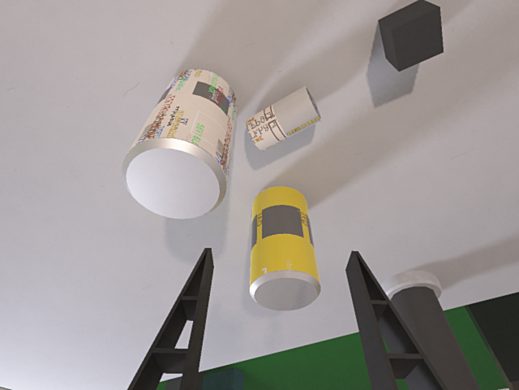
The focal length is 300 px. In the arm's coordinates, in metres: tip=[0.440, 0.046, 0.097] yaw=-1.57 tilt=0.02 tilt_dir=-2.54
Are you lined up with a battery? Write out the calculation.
Battery: pixel (283, 119)
Going straight down, the gripper lands at: (271, 97)
Offset right in the picture ~ 0.010 m
Offset up in the picture ~ -0.005 m
Picture right, in the arm's axes = (cos(yaw), sin(yaw)) = (cos(-1.57), sin(-1.57)) = (0.001, -1.000)
Picture up, in the arm's axes = (-sin(yaw), cos(yaw)) = (1.000, 0.001)
Move = offset right * picture right + offset up * picture up = 0.010 * (0.001, -1.000) + (-0.005) * (1.000, 0.001) = (-0.005, -0.010) m
Goal = tip + move = (0.440, 0.046) + (-0.005, -0.010) = (0.435, 0.036) m
Distance to move = sqrt((-0.005)**2 + (-0.010)**2) = 0.011 m
Lined up (within 0.02 m)? 0.011 < 0.02, so yes
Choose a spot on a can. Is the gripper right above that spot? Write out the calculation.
Can: pixel (184, 148)
Going straight down, the gripper lands at: (271, 97)
Offset right in the picture ~ -0.054 m
Offset up in the picture ~ 0.021 m (as if seen from straight overhead; perspective puts the point's pixel below the landing spot)
Picture right, in the arm's axes = (cos(yaw), sin(yaw)) = (cos(-1.57), sin(-1.57)) = (0.001, -1.000)
Picture up, in the arm's axes = (-sin(yaw), cos(yaw)) = (1.000, 0.001)
Move = offset right * picture right + offset up * picture up = -0.054 * (0.001, -1.000) + 0.021 * (1.000, 0.001) = (0.021, 0.054) m
Goal = tip + move = (0.440, 0.046) + (0.021, 0.054) = (0.461, 0.100) m
Distance to move = sqrt(0.021**2 + 0.054**2) = 0.058 m
Lined up (within 0.02 m)? 0.058 >= 0.02, so no
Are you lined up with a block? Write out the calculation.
Block: pixel (412, 34)
Going straight down, the gripper lands at: (271, 97)
Offset right in the picture ~ 0.097 m
Offset up in the picture ~ 0.062 m
Picture right, in the arm's axes = (cos(yaw), sin(yaw)) = (cos(-1.57), sin(-1.57)) = (0.001, -1.000)
Picture up, in the arm's axes = (-sin(yaw), cos(yaw)) = (1.000, 0.001)
Move = offset right * picture right + offset up * picture up = 0.097 * (0.001, -1.000) + 0.062 * (1.000, 0.001) = (0.062, -0.097) m
Goal = tip + move = (0.440, 0.046) + (0.062, -0.097) = (0.502, -0.051) m
Distance to move = sqrt(0.062**2 + (-0.097)**2) = 0.115 m
Lined up (within 0.02 m)? 0.115 >= 0.02, so no
